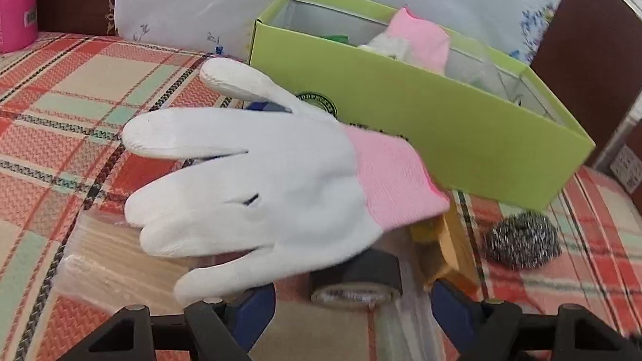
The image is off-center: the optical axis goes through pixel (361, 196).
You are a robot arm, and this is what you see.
Prompt: Suppose the camera sits at the origin with axes x right, y up, z backward. Where, in inches, is the black tape roll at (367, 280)?
Response: (0.3, -1.5, -6.4)

Prompt: Assuming the axes x right, y up, z backward, what is the location of the white-and-pink glove in inches relative to the camera?
Response: (-0.9, 0.1, -6.2)

